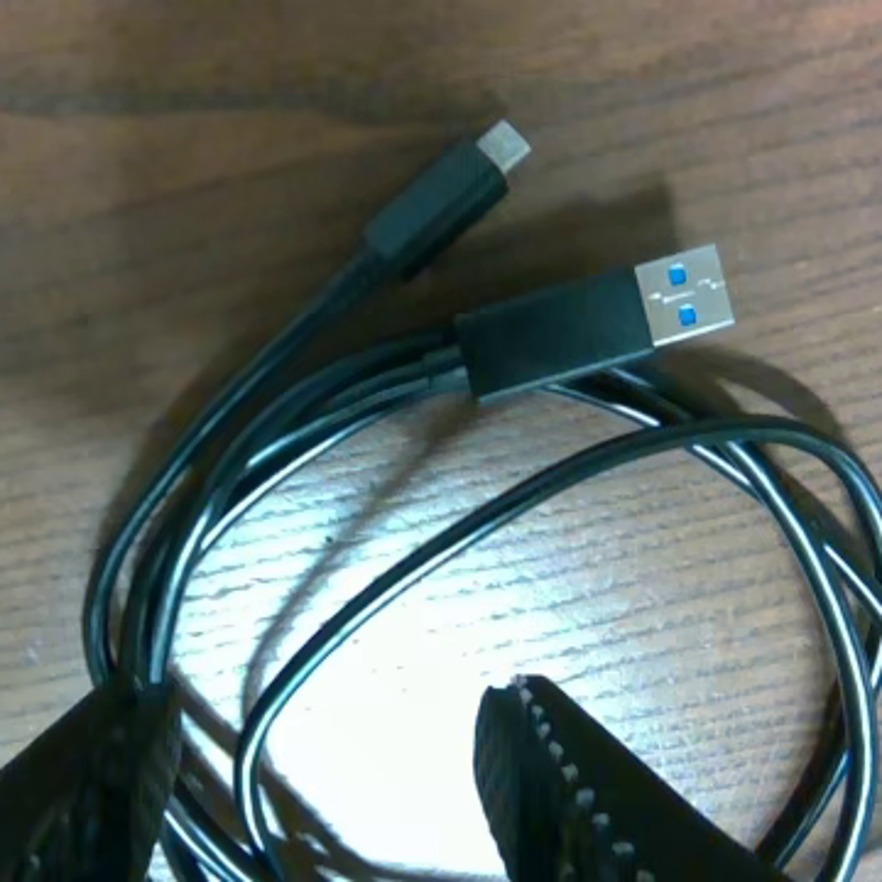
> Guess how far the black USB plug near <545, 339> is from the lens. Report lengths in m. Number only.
0.12
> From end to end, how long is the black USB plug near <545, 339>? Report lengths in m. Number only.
0.04
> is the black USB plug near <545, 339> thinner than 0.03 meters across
Yes
